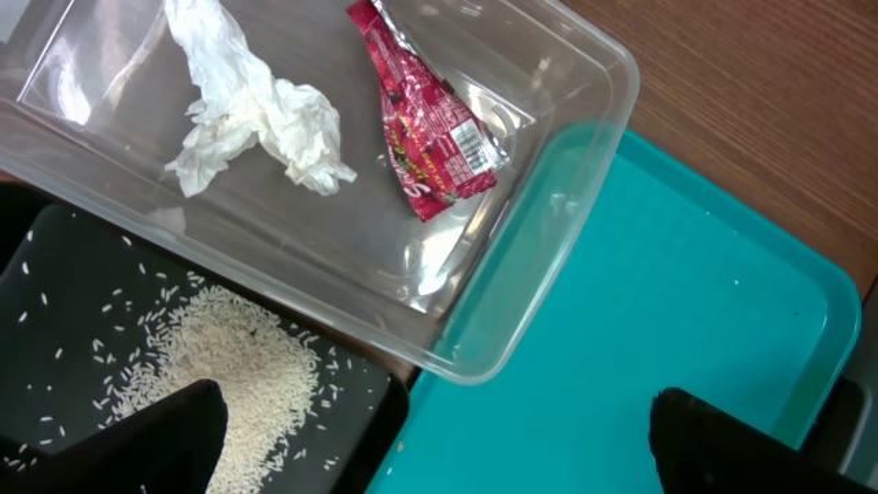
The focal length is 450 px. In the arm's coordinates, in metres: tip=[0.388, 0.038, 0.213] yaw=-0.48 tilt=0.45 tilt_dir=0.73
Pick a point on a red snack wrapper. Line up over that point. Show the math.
Red snack wrapper: pixel (446, 158)
Spot straight below the gripper: (384, 284)
Error right in the picture ~ 0.038 m
Error up in the picture ~ 0.084 m
Picture right, in the arm's axes = (cos(yaw), sin(yaw)) = (cos(-0.48), sin(-0.48)) = (0.887, -0.462)
Picture up, in the arm's axes = (-sin(yaw), cos(yaw)) = (0.462, 0.887)
Move = error right * picture right + error up * picture up = 0.038 * (0.887, -0.462) + 0.084 * (0.462, 0.887) = (0.073, 0.057) m
New position = tip + move = (0.388, 0.038) + (0.073, 0.057) = (0.461, 0.095) m
Length of the move = sqrt(0.073**2 + 0.057**2) = 0.093 m
Already lined up (within 0.02 m)? 0.093 >= 0.02, so no
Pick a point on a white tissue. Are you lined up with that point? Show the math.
White tissue: pixel (251, 110)
Spot straight below the gripper: (384, 284)
Error right in the picture ~ -0.076 m
Error up in the picture ~ 0.103 m
Picture right, in the arm's axes = (cos(yaw), sin(yaw)) = (cos(-0.48), sin(-0.48)) = (0.887, -0.462)
Picture up, in the arm's axes = (-sin(yaw), cos(yaw)) = (0.462, 0.887)
Move = error right * picture right + error up * picture up = -0.076 * (0.887, -0.462) + 0.103 * (0.462, 0.887) = (-0.020, 0.126) m
New position = tip + move = (0.388, 0.038) + (-0.020, 0.126) = (0.368, 0.164) m
Length of the move = sqrt((-0.020)**2 + 0.126**2) = 0.128 m
Lined up (within 0.02 m)? 0.128 >= 0.02, so no
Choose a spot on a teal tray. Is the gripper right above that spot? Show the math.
Teal tray: pixel (696, 303)
Spot straight below the gripper: (384, 284)
Error right in the picture ~ 0.245 m
Error up in the picture ~ -0.017 m
Picture right, in the arm's axes = (cos(yaw), sin(yaw)) = (cos(-0.48), sin(-0.48)) = (0.887, -0.462)
Picture up, in the arm's axes = (-sin(yaw), cos(yaw)) = (0.462, 0.887)
Move = error right * picture right + error up * picture up = 0.245 * (0.887, -0.462) + (-0.017) * (0.462, 0.887) = (0.209, -0.128) m
New position = tip + move = (0.388, 0.038) + (0.209, -0.128) = (0.597, -0.090) m
Length of the move = sqrt(0.209**2 + (-0.128)**2) = 0.245 m
Lined up (within 0.02 m)? 0.245 >= 0.02, so no
